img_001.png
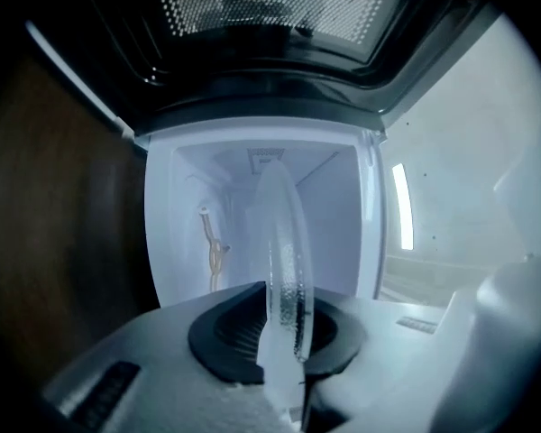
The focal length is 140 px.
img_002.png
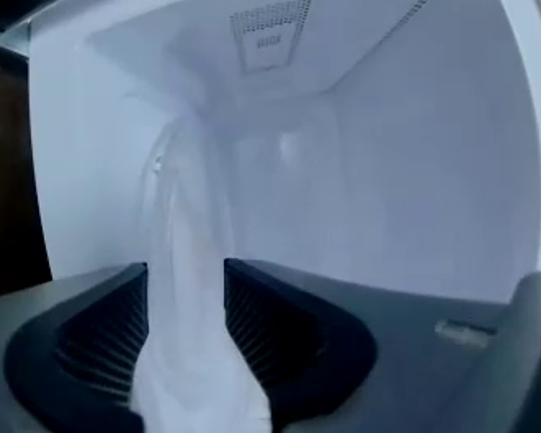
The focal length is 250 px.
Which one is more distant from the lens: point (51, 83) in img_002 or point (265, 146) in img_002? Point (265, 146) in img_002
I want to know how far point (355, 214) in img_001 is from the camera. 124 mm
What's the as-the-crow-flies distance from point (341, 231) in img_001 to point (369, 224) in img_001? 35 mm
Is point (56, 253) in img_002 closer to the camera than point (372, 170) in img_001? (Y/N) Y
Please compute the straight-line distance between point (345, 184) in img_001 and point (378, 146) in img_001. 56 mm
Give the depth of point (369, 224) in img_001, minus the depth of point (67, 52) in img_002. 53 mm
